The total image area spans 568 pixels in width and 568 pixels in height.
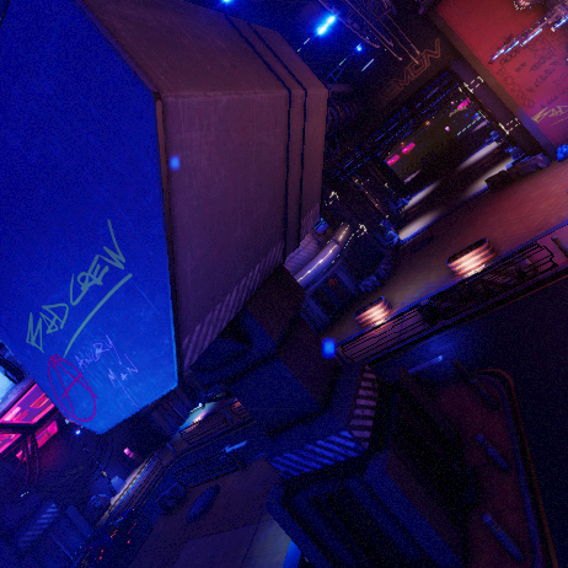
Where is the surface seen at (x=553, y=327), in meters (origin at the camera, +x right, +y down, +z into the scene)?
(8.87, 1.32, 14.48)

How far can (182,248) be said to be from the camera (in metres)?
6.46

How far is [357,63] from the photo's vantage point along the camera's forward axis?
29260 millimetres

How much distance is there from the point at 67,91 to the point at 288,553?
44.2 ft

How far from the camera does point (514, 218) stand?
77.1 feet

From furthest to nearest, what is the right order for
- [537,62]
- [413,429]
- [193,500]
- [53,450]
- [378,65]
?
[53,450], [378,65], [537,62], [193,500], [413,429]

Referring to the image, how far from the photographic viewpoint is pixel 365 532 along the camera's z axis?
1059cm

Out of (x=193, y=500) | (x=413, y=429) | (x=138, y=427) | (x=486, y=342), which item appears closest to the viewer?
(x=413, y=429)

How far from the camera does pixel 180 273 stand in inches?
258

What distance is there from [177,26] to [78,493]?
3539 centimetres

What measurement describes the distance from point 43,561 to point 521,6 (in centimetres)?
4368

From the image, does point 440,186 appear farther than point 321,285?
Yes

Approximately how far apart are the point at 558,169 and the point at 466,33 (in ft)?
33.3

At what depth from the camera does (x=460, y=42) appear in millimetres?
25023

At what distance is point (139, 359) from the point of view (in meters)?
7.24

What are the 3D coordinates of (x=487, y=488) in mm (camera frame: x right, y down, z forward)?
(4953, 4986, 11055)

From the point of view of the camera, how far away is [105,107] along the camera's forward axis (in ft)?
17.1

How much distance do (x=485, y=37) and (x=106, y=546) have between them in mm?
37150

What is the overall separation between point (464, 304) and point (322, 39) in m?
22.1

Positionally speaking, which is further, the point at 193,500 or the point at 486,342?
the point at 193,500

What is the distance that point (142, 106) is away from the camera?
5.01 metres

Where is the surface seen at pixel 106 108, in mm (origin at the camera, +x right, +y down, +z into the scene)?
(-2575, -2540, 5200)

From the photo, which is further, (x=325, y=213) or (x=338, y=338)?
(x=325, y=213)
